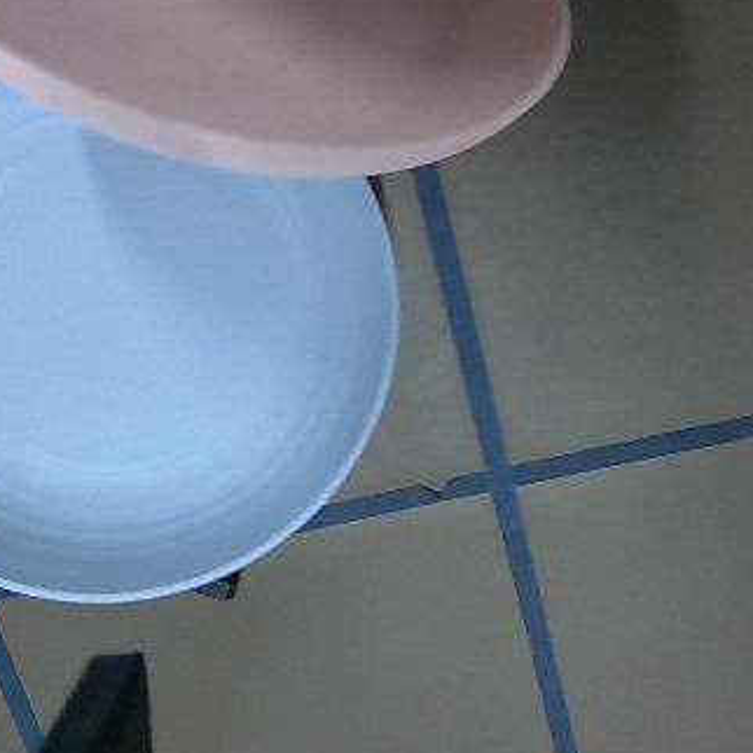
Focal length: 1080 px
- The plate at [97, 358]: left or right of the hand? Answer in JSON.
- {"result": "left"}
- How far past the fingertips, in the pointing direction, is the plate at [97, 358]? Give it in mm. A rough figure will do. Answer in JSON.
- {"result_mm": 256}
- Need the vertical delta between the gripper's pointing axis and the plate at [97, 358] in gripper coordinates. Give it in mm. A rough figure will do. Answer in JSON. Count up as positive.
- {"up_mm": 1}
